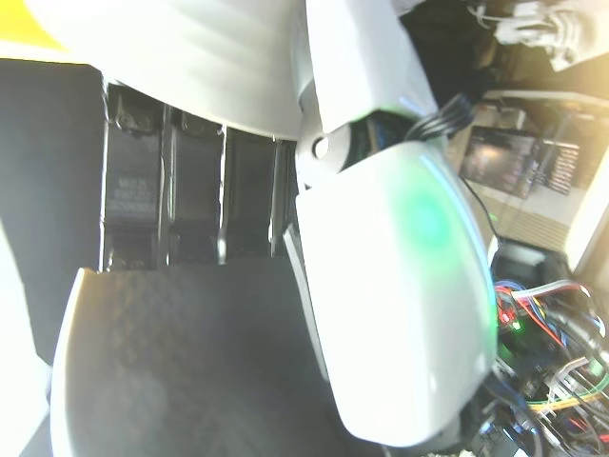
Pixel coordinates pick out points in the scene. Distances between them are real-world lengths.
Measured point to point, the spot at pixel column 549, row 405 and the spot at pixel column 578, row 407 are 2.5 centimetres apart.
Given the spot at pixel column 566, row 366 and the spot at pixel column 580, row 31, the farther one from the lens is the spot at pixel column 580, row 31.
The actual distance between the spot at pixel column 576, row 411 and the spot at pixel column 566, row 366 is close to 5.5 centimetres.
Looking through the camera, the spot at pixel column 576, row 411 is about 29.2 centimetres away.
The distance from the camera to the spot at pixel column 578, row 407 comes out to 28.9 centimetres.
